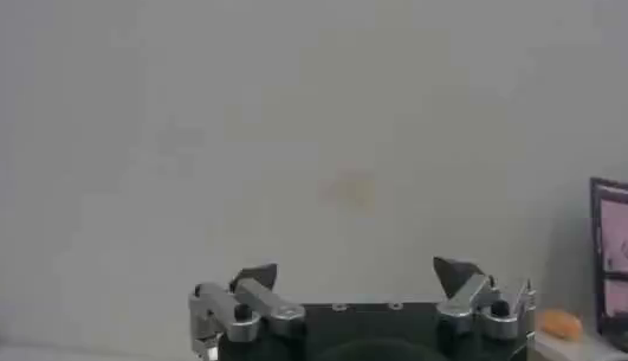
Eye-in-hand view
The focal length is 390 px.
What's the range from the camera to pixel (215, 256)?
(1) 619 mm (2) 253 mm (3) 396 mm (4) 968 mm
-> (1) 619 mm
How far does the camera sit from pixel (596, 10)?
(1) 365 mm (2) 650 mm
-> (2) 650 mm
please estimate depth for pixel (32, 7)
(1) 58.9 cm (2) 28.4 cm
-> (1) 58.9 cm
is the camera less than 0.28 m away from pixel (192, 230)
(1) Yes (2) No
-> (2) No
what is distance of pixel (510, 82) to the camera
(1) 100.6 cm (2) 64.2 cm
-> (2) 64.2 cm
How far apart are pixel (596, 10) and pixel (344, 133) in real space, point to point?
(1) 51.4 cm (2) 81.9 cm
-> (1) 51.4 cm
